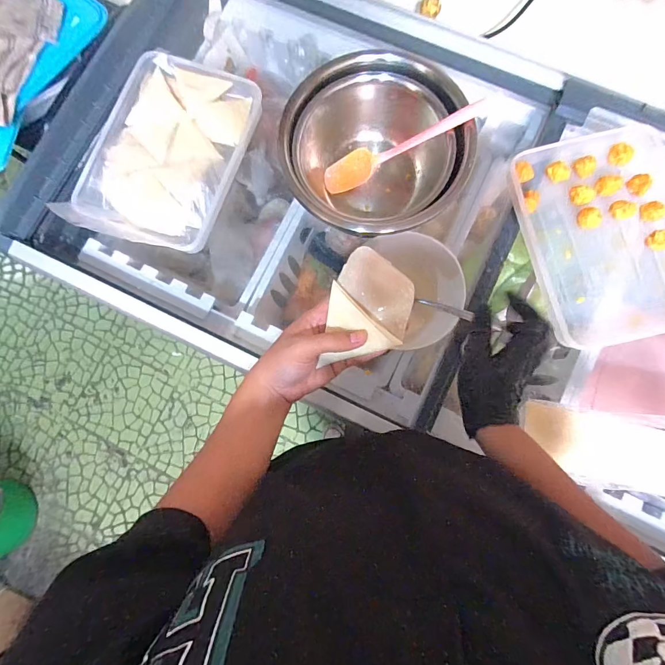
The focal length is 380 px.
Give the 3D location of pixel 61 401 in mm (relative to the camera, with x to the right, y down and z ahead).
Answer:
(-966, 247, 1349)

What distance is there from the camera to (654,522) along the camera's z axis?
20.64 inches

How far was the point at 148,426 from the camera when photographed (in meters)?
1.329

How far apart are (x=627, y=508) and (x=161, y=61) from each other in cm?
95.8

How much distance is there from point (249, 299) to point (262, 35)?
476 mm

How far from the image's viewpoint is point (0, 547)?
1.242 metres

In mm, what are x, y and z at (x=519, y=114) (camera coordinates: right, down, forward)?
(306, -358, 621)

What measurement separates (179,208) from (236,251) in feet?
0.625

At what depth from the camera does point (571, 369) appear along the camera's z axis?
25.27 inches

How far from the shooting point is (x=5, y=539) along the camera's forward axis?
1259 mm

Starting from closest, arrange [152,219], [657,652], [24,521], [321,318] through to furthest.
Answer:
[657,652] → [321,318] → [152,219] → [24,521]

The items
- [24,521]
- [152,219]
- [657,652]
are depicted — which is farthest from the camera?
[24,521]

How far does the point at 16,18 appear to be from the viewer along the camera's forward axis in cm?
61.6

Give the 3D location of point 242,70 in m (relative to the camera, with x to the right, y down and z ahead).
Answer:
(-0.174, -0.505, 0.731)

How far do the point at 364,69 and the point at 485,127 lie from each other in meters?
0.298

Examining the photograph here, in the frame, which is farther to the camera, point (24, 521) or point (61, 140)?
point (24, 521)

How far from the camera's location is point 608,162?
55.9cm

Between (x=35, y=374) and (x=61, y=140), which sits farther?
(x=35, y=374)

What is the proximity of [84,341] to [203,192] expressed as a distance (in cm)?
109.8

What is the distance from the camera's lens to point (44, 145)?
57.7 cm

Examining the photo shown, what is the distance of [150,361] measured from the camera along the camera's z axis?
136.0cm

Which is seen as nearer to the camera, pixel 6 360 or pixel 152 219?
pixel 152 219

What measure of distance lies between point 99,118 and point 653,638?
82.9 centimetres
